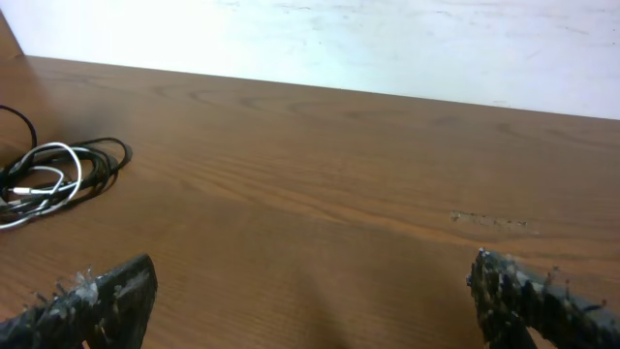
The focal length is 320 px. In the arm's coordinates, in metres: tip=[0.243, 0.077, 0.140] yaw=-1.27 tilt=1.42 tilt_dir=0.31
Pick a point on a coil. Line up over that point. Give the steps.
Coil: pixel (59, 169)
Going straight down, the gripper lands: below the image
Gap right in the image ≈ -0.324 m
Gap up in the image ≈ 0.273 m
Image right, in the arm's axes = (cos(yaw), sin(yaw)) = (cos(-1.27), sin(-1.27)) = (0.296, -0.955)
Image up, in the arm's axes = (-sin(yaw), cos(yaw)) = (0.955, 0.296)
Move = gap right · image right + gap up · image up = -0.324 · (0.296, -0.955) + 0.273 · (0.955, 0.296) = (0.165, 0.390) m
New position = tip + move = (0.243, 0.077) + (0.165, 0.390) = (0.408, 0.467) m
Length of the move = √(0.165² + 0.390²) = 0.423 m
Lined up before moving (within 0.02 m)? 0.423 ≥ 0.02, so no
